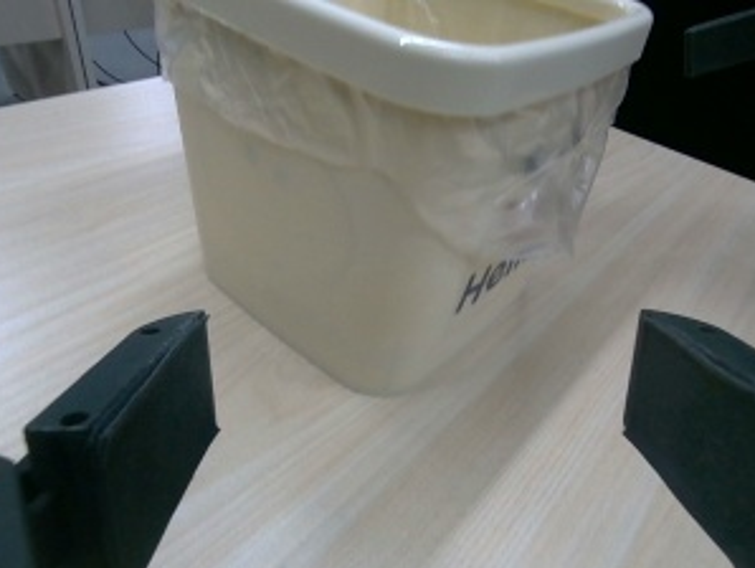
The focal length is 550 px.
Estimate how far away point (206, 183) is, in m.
0.245
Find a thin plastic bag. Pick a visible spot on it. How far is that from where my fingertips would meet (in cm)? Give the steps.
Where the fingertips would meet: pixel (427, 341), depth ≈ 11.4 cm
Thin plastic bag: pixel (492, 173), depth ≈ 17.7 cm
Ahead = object depth − fingertip depth = 17.7 − 11.4 = 6.3 cm
Right of the fingertips ≈ 2.7 cm
Down from the fingertips ≈ -5.0 cm
Distance = √(ahead² + right² + down²) = √(6.3² + 2.7² + (-5.0)²) = 8.5 cm
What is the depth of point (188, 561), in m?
0.183
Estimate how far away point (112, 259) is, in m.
0.293
